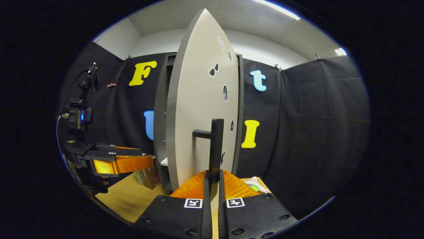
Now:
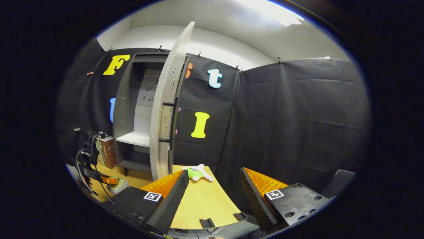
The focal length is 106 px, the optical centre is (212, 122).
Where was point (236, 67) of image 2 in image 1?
[275, 66]
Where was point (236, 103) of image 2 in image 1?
[285, 106]
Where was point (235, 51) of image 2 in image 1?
[268, 49]
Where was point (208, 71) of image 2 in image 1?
[251, 73]
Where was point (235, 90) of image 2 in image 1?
[280, 92]
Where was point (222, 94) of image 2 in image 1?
[268, 97]
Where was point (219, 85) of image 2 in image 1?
[265, 87]
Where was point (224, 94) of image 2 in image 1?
[271, 97]
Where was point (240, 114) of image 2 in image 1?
[291, 119]
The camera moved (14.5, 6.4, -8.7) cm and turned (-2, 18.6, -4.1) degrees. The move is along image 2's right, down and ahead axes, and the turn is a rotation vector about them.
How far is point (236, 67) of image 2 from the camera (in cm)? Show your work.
Match in image 1: (275, 66)
Lens distortion: too large to triangulate
Depth by eye ≈ 111.7 cm
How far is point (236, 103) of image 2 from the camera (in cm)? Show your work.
Match in image 1: (285, 106)
Lens distortion: too large to triangulate
Depth by eye ≈ 109.6 cm
